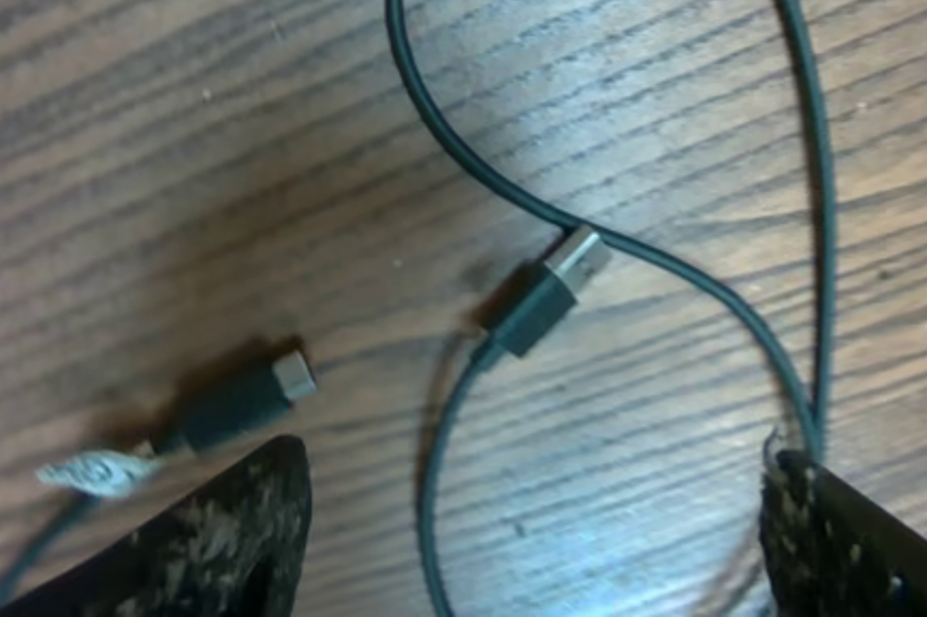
How far should the end effector advance along its axis to be level with the small white tag?
About 1.3 in, forward only.
In which lateral direction, left or right, does the small white tag sit relative to the gripper?
The answer is left.
